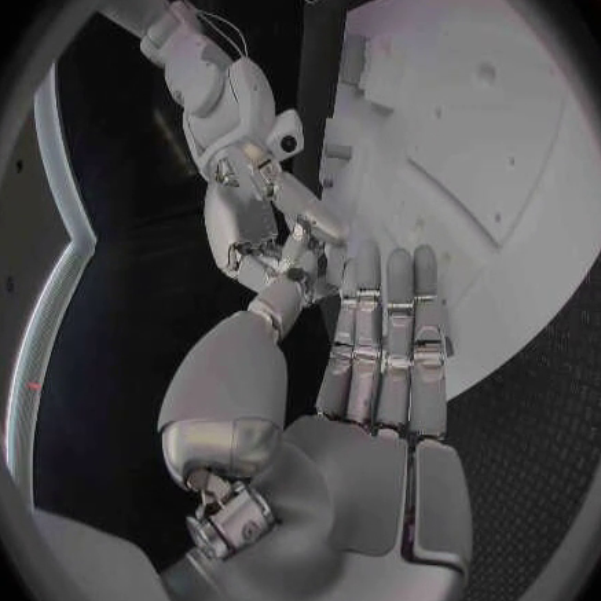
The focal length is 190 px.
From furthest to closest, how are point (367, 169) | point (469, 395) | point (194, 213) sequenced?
point (194, 213) → point (367, 169) → point (469, 395)

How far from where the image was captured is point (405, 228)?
15.8 centimetres

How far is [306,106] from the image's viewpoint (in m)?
0.428

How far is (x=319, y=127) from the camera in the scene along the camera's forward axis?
35.6cm

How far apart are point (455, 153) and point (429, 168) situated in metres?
0.027

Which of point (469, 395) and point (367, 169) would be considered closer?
point (469, 395)

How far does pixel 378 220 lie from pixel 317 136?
30.0 cm

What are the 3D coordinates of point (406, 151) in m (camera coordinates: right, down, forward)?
(0.102, -0.119, 0.144)

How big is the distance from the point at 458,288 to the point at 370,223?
137mm

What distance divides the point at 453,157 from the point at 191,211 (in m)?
1.599

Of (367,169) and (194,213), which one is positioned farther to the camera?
(194,213)

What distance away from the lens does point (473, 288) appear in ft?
0.327

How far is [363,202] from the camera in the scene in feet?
0.748

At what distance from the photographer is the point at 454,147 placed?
90mm

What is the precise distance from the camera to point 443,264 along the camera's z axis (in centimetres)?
12.0

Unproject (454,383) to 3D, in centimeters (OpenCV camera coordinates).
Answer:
(13.1, 5.5, 11.9)

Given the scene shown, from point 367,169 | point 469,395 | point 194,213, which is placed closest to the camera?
point 469,395

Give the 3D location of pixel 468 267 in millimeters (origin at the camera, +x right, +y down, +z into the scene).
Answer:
(118, -20, 98)

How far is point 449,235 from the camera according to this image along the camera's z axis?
111 mm

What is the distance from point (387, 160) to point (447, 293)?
13.4 centimetres

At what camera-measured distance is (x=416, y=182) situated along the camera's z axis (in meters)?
0.141

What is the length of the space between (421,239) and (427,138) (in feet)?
0.239

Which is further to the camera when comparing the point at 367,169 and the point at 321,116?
the point at 321,116
